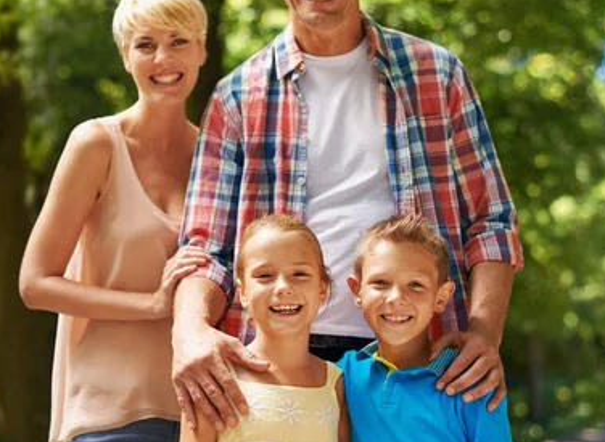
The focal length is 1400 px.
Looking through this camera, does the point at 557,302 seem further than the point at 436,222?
Yes

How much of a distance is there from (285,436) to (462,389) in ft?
1.25

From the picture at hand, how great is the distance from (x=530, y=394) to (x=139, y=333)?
20.5 m

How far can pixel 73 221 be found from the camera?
3.35 m

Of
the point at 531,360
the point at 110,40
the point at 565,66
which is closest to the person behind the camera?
the point at 110,40

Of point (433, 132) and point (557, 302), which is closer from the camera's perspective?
point (433, 132)

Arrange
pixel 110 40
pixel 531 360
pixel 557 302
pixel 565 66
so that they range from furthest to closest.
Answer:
pixel 531 360
pixel 557 302
pixel 565 66
pixel 110 40

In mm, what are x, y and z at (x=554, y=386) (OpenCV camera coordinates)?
(4782, 3146, 26777)

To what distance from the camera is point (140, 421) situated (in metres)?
3.30

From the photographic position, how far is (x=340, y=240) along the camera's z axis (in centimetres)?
321

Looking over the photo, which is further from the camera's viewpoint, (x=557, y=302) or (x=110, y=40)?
(x=557, y=302)

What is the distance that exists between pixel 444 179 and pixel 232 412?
2.56 ft

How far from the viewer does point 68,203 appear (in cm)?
334

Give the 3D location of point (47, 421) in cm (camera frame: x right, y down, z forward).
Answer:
(-212, 167, 1166)

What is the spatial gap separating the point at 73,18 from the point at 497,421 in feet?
22.7

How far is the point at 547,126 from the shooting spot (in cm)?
1388

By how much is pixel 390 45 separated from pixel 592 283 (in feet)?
82.0

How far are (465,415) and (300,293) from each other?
16.9 inches

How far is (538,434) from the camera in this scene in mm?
20996

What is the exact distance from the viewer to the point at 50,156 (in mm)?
10667

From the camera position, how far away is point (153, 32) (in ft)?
11.2

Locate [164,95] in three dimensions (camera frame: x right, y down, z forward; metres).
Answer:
(-0.34, -0.31, 3.44)

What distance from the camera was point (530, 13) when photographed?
11234 mm
